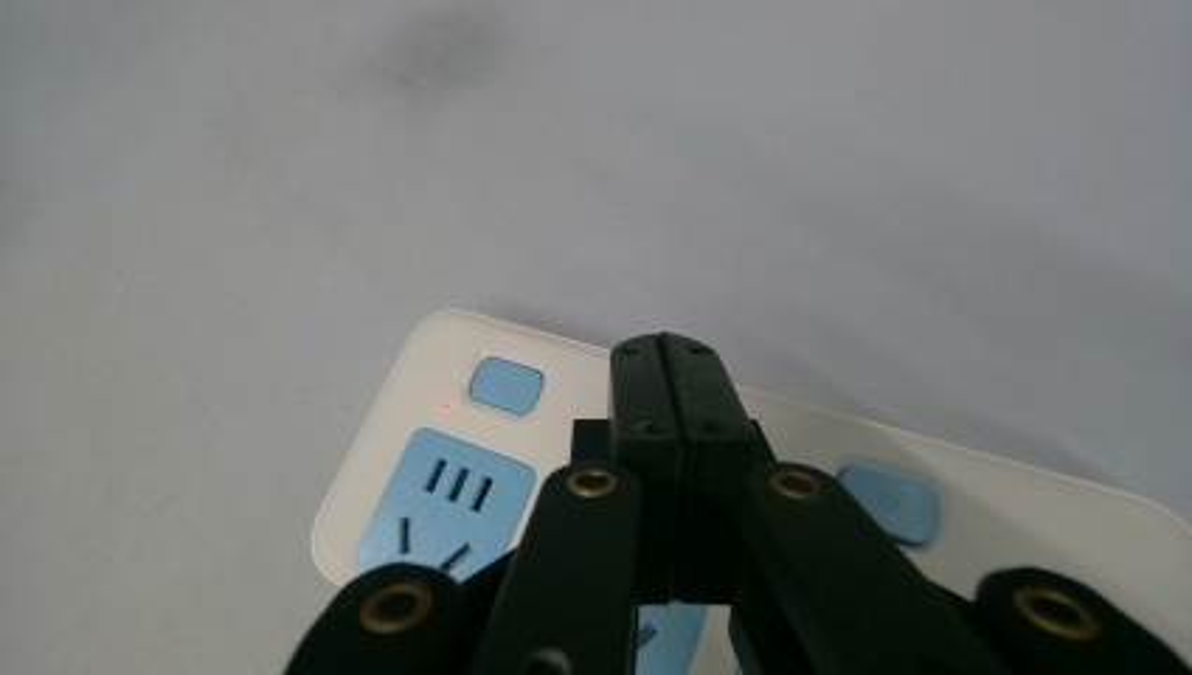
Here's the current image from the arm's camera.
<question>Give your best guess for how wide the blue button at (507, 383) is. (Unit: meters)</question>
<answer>0.011 m</answer>
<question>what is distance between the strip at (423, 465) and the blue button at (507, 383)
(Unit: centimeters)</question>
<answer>2.6 cm</answer>
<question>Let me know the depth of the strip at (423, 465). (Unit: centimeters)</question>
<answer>13.8 cm</answer>
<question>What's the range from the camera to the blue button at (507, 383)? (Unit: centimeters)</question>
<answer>14.2 cm</answer>
